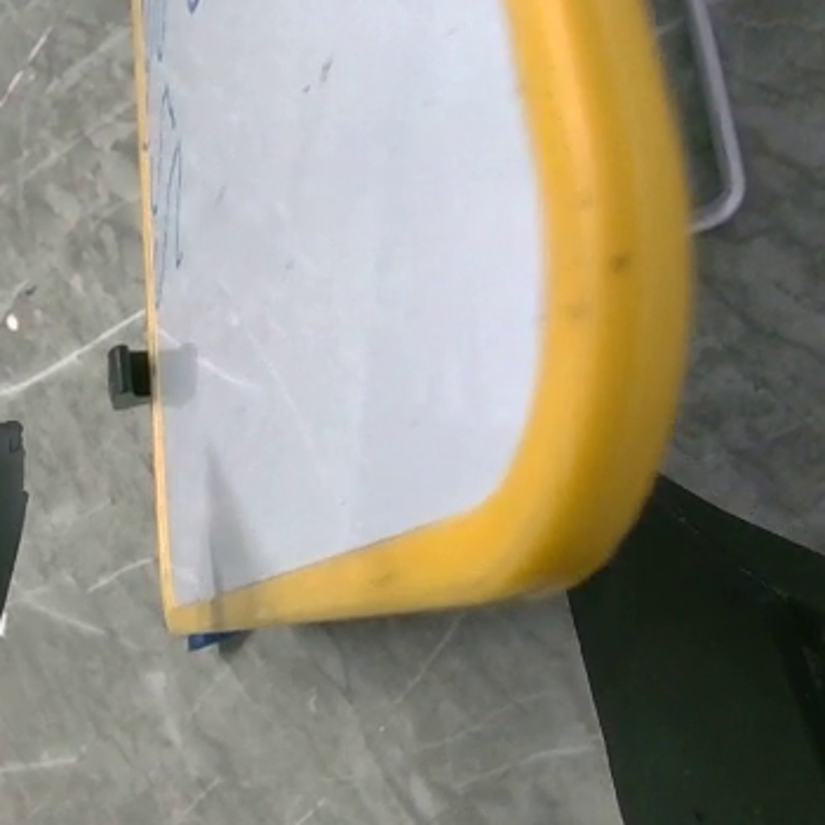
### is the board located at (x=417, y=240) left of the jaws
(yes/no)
no

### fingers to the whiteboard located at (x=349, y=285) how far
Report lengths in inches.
2.8

